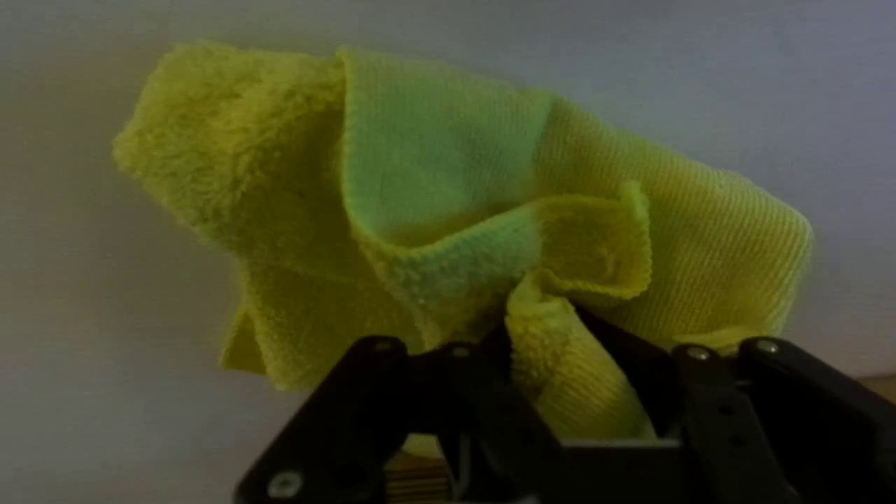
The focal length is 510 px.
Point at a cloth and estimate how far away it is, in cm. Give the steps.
Position in the image: (428, 204)
Opposite edges: (145, 188), (792, 300)
Size in the image = √((792 − 145)² + (300 − 188)²) = 657 px
True size ≈ 17.3 cm
Distance from the camera = focal length × true size ÷ size in the image = 510 × 17.3 ÷ 657 = 13.4 cm
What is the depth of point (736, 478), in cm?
7.6
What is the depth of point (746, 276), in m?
0.14
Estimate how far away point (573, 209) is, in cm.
14.4
